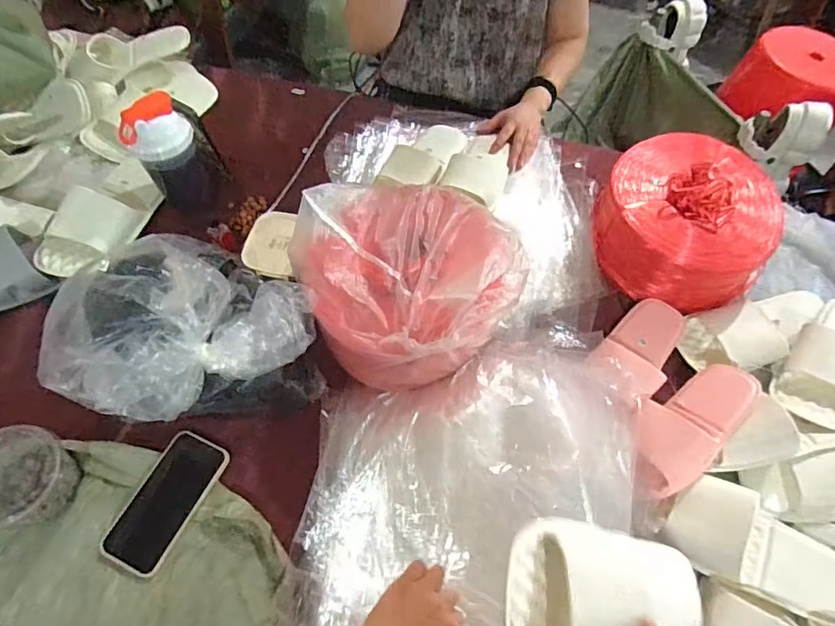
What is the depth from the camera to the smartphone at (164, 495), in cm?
62.1
